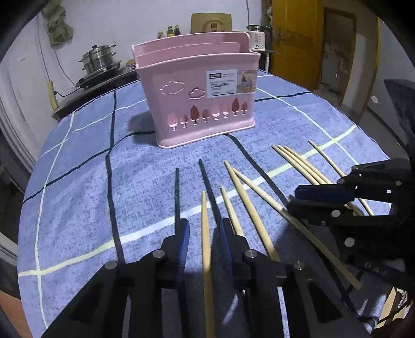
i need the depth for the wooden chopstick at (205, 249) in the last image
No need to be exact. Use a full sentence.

The estimated depth of the wooden chopstick at (205, 249) in the last image from the camera is 0.12 m.

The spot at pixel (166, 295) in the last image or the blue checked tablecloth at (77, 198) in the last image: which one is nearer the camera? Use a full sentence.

Of the two, the spot at pixel (166, 295) in the last image and the blue checked tablecloth at (77, 198) in the last image, the one nearest the camera is the spot at pixel (166, 295) in the last image.

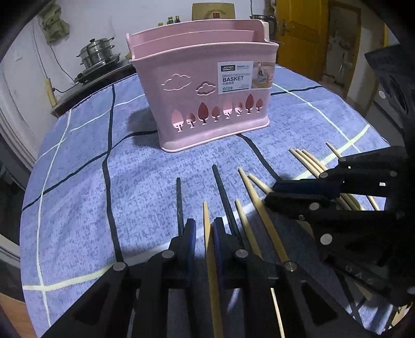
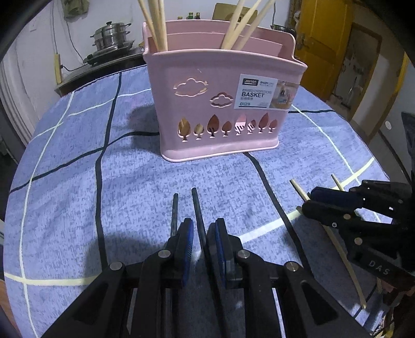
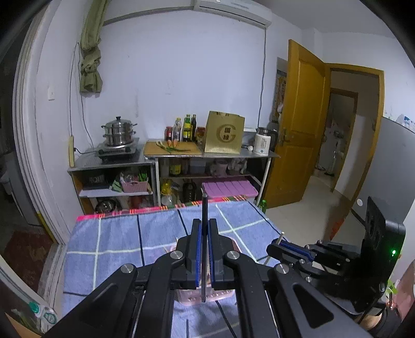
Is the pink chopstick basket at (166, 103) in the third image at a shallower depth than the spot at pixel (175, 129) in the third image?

yes

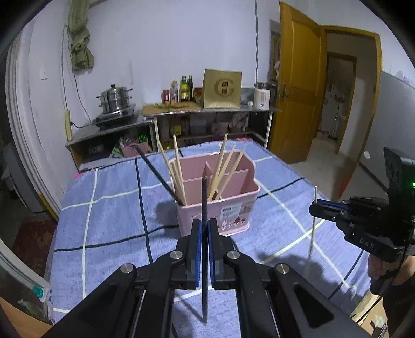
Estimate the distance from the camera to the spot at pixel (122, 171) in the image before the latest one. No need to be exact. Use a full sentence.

The spot at pixel (122, 171) in the image before the latest one has a depth from the camera of 1.16 m.

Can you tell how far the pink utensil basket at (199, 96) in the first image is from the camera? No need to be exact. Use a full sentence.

The image puts the pink utensil basket at (199, 96) in the first image at a depth of 0.16 m.

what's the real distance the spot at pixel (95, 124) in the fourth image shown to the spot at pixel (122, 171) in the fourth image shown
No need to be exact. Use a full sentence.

The vector from the spot at pixel (95, 124) in the fourth image shown to the spot at pixel (122, 171) in the fourth image shown has a length of 0.64 m.

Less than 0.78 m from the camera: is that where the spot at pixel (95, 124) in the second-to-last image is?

no

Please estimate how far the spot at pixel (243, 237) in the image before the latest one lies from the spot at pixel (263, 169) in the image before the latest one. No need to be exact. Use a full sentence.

The direct distance between the spot at pixel (243, 237) in the image before the latest one and the spot at pixel (263, 169) in the image before the latest one works out to 1.16 m.

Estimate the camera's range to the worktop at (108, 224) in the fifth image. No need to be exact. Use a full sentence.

The image puts the worktop at (108, 224) in the fifth image at a depth of 0.32 m.

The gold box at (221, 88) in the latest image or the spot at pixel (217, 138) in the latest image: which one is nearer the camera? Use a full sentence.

Of the gold box at (221, 88) in the latest image and the spot at pixel (217, 138) in the latest image, nearest the camera position is the gold box at (221, 88) in the latest image.

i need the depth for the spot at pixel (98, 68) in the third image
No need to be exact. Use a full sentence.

Measured from the camera, the spot at pixel (98, 68) in the third image is 0.64 m away.

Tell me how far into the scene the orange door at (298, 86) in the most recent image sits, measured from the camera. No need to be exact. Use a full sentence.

Measured from the camera, the orange door at (298, 86) in the most recent image is 1.22 m away.

